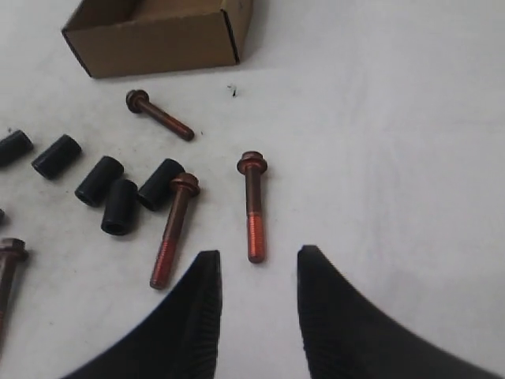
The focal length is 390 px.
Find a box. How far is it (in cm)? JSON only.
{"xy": [158, 40], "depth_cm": 34.2}
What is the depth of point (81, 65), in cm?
39.8
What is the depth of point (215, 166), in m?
0.281
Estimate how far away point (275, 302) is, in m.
0.212
